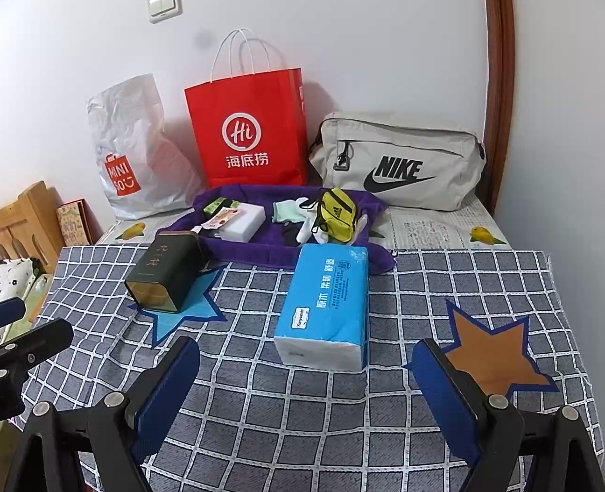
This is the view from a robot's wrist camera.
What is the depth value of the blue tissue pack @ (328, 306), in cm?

Approximately 29.3 cm

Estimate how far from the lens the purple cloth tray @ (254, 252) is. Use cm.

Approximately 43.4 cm

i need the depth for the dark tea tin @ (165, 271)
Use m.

Approximately 0.365 m

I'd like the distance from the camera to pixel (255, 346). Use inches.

Approximately 12.9 in

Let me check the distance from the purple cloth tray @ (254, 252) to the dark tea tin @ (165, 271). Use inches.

Approximately 5.4 in

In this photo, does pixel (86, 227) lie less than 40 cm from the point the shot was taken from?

No

